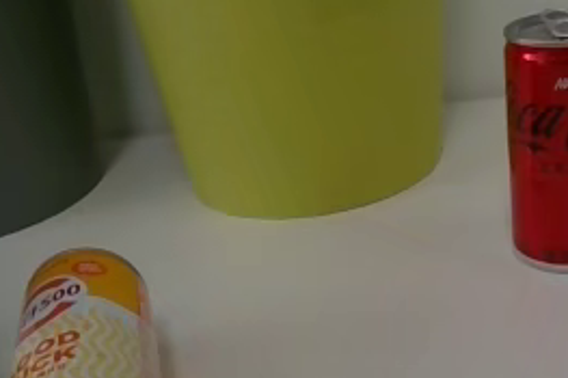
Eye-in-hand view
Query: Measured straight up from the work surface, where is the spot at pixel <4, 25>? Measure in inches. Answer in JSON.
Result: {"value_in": 4.6}
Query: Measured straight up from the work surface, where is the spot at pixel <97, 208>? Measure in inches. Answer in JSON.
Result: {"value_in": 0.0}
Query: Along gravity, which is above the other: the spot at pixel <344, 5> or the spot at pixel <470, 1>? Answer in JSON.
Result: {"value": "spot at pixel <344, 5>"}
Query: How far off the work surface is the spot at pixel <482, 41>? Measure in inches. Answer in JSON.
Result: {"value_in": 1.5}
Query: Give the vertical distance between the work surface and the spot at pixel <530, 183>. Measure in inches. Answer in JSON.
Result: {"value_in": 1.7}
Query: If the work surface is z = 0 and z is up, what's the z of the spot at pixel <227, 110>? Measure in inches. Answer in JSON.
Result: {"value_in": 2.6}
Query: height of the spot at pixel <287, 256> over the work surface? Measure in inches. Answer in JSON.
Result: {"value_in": 0.0}
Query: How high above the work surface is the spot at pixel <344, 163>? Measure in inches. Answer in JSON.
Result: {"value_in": 1.1}
